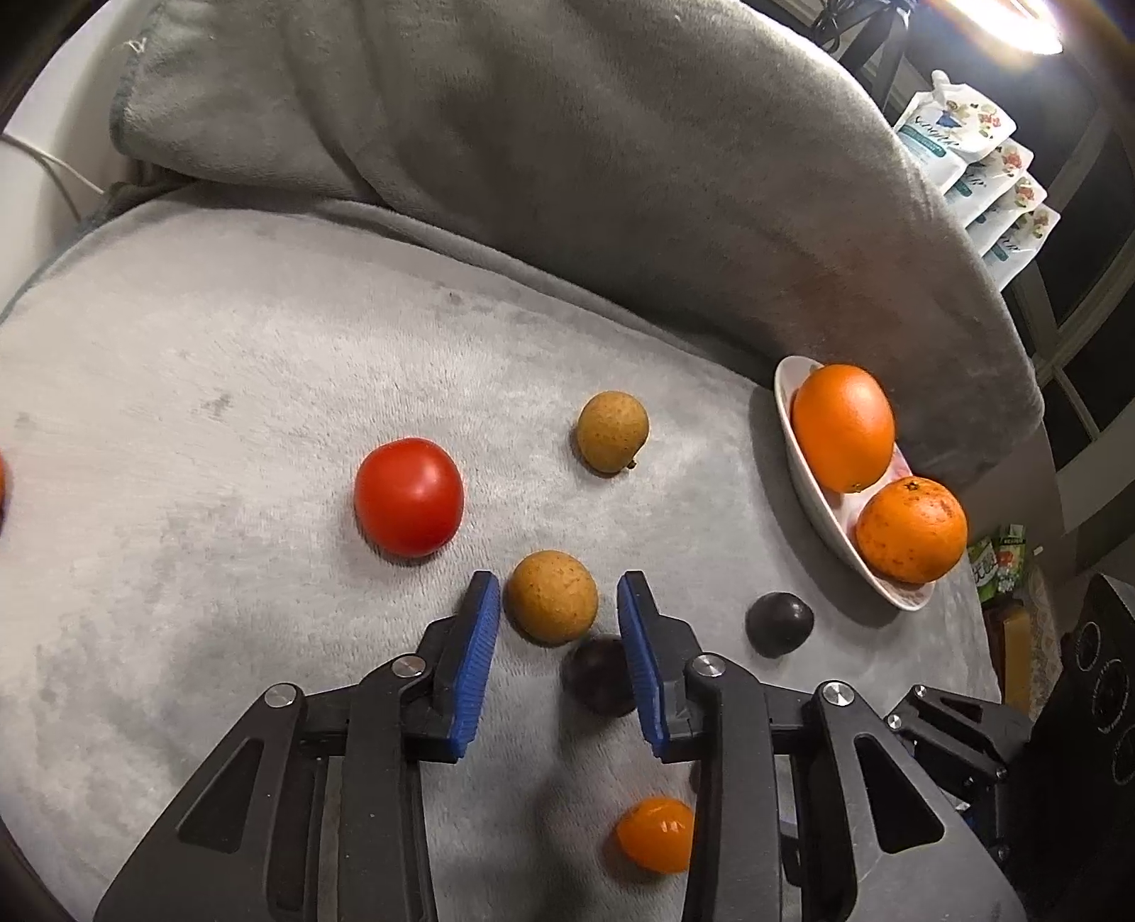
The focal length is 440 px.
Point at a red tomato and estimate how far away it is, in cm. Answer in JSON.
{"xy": [408, 484], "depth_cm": 10.8}
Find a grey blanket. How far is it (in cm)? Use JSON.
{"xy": [679, 158], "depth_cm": 15.7}
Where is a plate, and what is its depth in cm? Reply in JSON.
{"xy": [825, 510], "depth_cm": 17.2}
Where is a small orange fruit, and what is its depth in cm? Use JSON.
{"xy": [841, 414], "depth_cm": 19.5}
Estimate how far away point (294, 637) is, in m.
0.094
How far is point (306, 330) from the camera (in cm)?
14.2
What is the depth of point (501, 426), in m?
0.159
